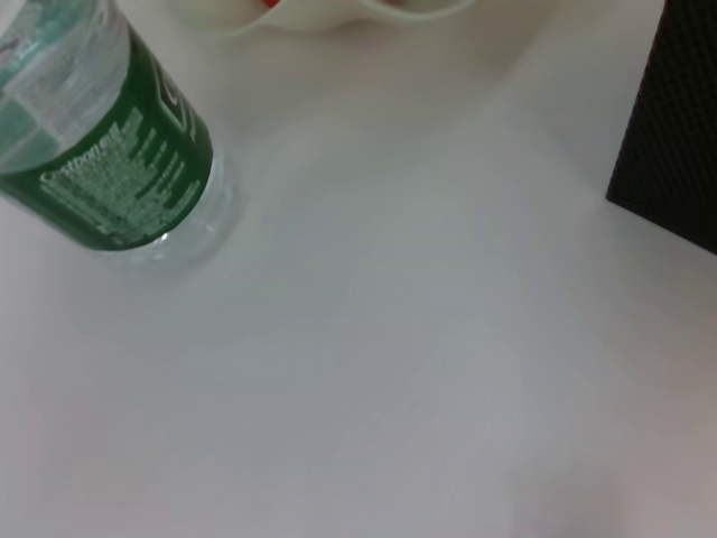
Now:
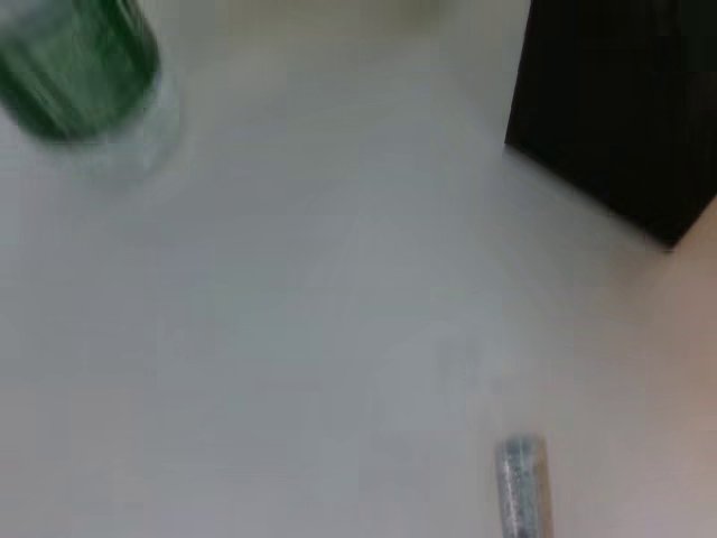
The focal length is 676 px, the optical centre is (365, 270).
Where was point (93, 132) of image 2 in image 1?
[146, 238]
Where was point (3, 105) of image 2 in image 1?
[48, 225]
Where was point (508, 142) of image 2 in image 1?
[609, 199]
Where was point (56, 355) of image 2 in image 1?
[129, 479]
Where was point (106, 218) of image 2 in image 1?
[168, 319]
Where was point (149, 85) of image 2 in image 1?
[202, 179]
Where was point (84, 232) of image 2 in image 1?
[146, 337]
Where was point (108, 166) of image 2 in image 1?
[165, 265]
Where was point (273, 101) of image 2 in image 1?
[335, 171]
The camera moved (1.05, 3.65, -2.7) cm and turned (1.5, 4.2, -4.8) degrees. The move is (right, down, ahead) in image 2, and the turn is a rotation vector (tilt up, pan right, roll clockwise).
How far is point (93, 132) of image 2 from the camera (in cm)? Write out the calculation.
Match in image 1: (146, 238)
Lens distortion: small
With the camera's turn undone = (146, 238) rotated by (-1.5, -4.2, 4.8) degrees = (93, 234)
Parallax in y = 234 - 132 = 102 px
Pixels from centre = 234 - 270 = -36 px
Depth = (focal length * move down - pixels from centre * move ahead) / parallax = (676 * 3.65 - (-36) * (-2.7)) / 102 = (2467.4 - 97.2) / 102 = 2370.2 / 102 = 23.2 cm
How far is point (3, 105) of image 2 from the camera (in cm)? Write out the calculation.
Match in image 1: (48, 225)
Lens distortion: small
With the camera's turn undone = (48, 225) rotated by (-1.5, -4.2, 4.8) degrees = (-10, 212)
Parallax in y = 212 - 105 = 107 px
Pixels from centre = 212 - 270 = -58 px
Depth = (focal length * move down - pixels from centre * move ahead) / parallax = (676 * 3.65 - (-58) * (-2.7)) / 107 = (2467.4 - 156.6) / 107 = 2310.8 / 107 = 21.6 cm
